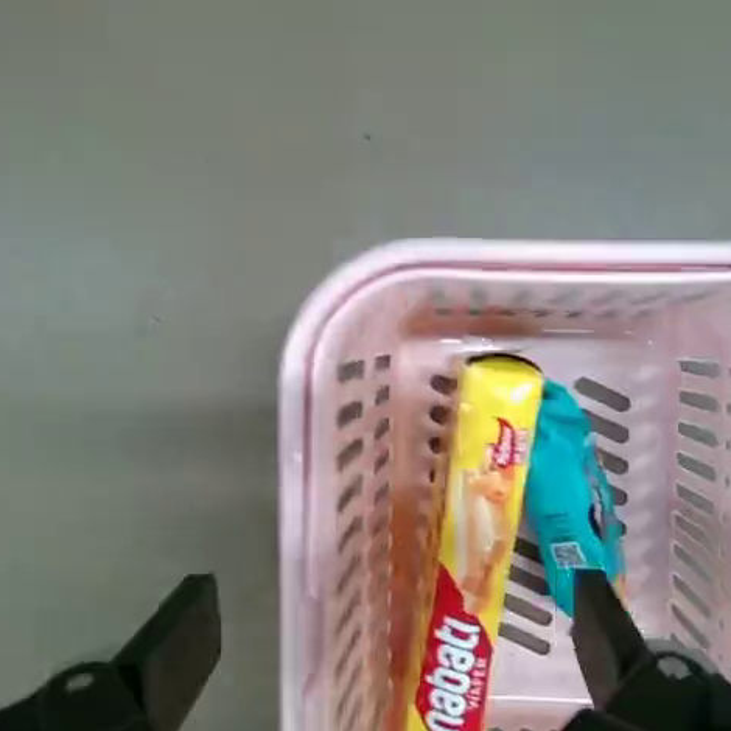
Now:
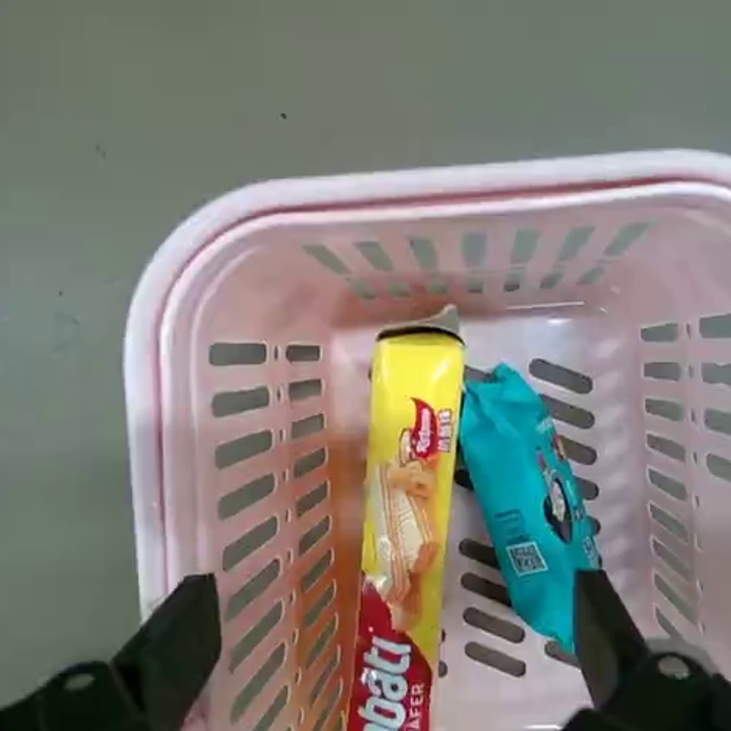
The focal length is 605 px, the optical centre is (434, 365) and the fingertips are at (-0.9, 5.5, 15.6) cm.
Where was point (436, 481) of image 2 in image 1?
[512, 489]
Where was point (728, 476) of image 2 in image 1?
out of view
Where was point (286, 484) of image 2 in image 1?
[369, 484]
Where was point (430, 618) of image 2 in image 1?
[496, 603]
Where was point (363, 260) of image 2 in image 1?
[464, 298]
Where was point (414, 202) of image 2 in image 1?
[530, 269]
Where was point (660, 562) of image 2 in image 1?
[680, 564]
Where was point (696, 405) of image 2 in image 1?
out of view
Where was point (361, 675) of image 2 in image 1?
[431, 649]
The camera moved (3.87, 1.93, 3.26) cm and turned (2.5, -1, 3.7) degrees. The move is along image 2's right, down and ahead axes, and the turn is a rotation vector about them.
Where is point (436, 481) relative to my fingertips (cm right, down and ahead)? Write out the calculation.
In image 1: (512, 489)
Lens distortion: small
With the camera's turn undone = (512, 489) rotated by (-2.5, 1, -3.7) degrees = (532, 511)
Parallax in x = 532 - 436 = 96 px
Pixels from centre = 532 - 434 = 98 px
Depth = (focal length * move right - pixels from centre * move ahead) / parallax = (605 * 3.87 - 98 * 3.26) / 96 = (2341.35 - 319.48) / 96 = 2021.87 / 96 = 21.1 cm
Right of the camera = (x - centre x) * depth / focal length = (436 - 434) * 21.1 / 605 = 0.1 cm
Down from the camera = (y - centre y) * depth / focal length = (481 - 365) * 21.1 / 605 = 4.0 cm
From the fingertips = (right, down, depth) - fingertips = (0.1, 4.0, 21.1) - (-0.9, 5.5, 15.6) = (1.0, -1.5, 5.5) cm
Between the fingers? no
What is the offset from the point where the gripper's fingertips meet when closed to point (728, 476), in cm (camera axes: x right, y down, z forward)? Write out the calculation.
In image 1: out of view, so can't triangulate
Depth: about 20.7 cm
Right of the camera: about 10.2 cm
Down from the camera: about 3.9 cm
From the fingertips = (right, down, depth) - fingertips = (10.2, 3.9, 20.7) - (-0.9, 5.5, 15.6) = (11.1, -1.6, 5.1) cm
Between the fingers? no
